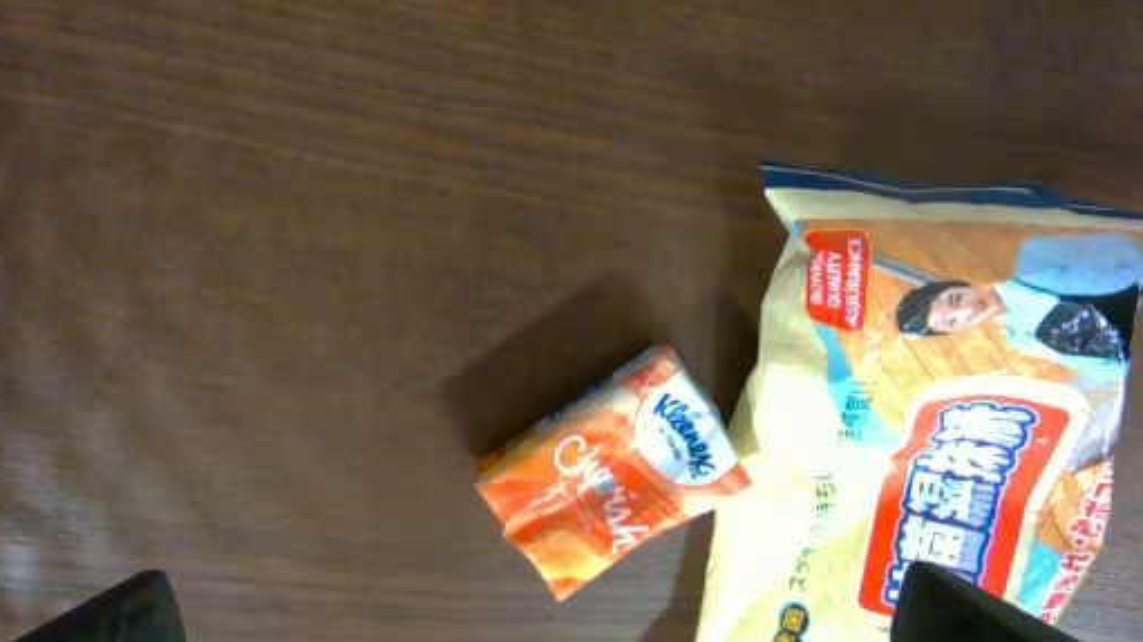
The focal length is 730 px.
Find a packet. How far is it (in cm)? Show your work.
Pixel: (931, 408)
Edge pixels: (736, 447), (1108, 512)
Size in pixels = sqrt((1108 - 736)**2 + (512 - 447)**2) = 378 px
Physical size ~ 11.8 cm
Depth = focal length * physical size / size in pixels = 730 * 11.8 / 378 = 22.8 cm
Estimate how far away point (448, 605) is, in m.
0.266
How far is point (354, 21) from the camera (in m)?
0.225
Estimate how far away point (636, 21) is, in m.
0.229
